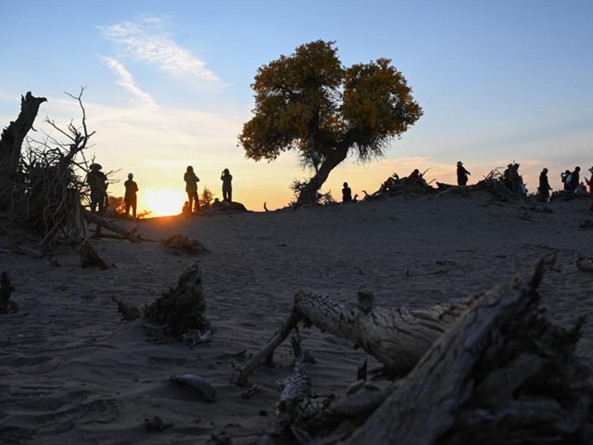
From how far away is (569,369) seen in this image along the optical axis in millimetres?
2001

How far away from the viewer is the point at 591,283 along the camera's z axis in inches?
282

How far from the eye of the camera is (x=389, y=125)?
25.9 m

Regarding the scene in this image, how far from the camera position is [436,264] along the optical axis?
10.3 meters

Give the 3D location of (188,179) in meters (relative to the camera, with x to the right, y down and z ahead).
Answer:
(-4.51, -1.81, 21.35)

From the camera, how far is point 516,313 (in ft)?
6.47

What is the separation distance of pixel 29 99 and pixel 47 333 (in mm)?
7937

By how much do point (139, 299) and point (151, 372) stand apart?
10.5 ft

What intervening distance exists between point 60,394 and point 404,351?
2375mm

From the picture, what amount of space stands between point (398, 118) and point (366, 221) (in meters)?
10.0

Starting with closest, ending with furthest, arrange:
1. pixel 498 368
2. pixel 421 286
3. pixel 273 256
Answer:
pixel 498 368, pixel 421 286, pixel 273 256

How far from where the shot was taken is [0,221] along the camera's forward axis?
1055cm

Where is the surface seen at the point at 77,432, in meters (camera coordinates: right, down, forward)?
(-1.25, 1.20, 2.95)

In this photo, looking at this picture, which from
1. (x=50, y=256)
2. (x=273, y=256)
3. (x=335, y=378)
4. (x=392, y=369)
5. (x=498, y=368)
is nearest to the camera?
(x=498, y=368)

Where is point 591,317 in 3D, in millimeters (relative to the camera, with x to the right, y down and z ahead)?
(3458, 1113, 5728)

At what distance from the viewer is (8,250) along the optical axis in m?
9.54

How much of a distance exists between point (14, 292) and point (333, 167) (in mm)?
20895

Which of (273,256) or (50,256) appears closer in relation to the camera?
(50,256)

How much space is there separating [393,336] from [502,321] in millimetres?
742

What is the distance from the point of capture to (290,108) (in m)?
24.8

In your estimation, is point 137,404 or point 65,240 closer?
point 137,404

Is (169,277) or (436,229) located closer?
(169,277)

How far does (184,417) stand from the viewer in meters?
3.18
